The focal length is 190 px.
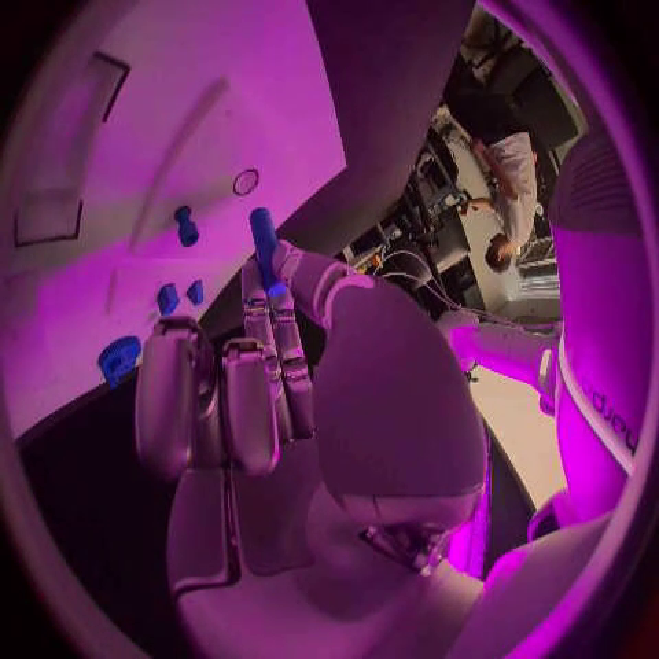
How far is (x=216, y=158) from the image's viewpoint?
83 mm

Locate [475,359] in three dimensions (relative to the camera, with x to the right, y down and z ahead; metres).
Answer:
(0.363, 0.058, 0.355)

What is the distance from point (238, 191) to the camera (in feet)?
0.389

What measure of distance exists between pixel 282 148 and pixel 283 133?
0.48 inches

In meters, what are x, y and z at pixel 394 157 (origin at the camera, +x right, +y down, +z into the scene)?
(0.108, -0.214, 0.226)

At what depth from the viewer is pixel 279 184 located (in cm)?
14.7

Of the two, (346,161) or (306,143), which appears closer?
(306,143)

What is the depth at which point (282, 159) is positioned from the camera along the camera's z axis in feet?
0.404

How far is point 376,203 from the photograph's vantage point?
1.265 feet

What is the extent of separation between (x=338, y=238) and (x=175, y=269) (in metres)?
0.384

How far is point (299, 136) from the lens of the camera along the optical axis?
11.2cm

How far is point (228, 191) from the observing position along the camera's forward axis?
0.112 meters

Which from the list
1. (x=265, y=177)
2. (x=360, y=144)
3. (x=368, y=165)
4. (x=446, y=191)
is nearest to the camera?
(x=265, y=177)

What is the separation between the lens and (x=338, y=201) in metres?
0.262

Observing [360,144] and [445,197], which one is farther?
[445,197]

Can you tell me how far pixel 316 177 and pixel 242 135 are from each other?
10.8 centimetres

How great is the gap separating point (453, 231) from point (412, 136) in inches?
54.68
